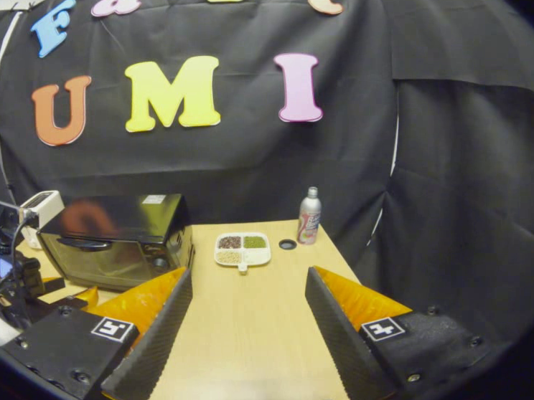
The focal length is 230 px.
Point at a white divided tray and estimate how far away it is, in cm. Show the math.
Position in the image: (239, 256)
Endpoints: (214, 252), (270, 252)
Size in pixels = 270 - 214 = 56 px
Actual size ≈ 15.7 cm
Depth = focal length · actual size / size in pixels = 230 · 15.7 / 56 = 64.5 cm
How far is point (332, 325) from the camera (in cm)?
8.3
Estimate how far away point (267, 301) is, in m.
0.45
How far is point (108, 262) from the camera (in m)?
0.39
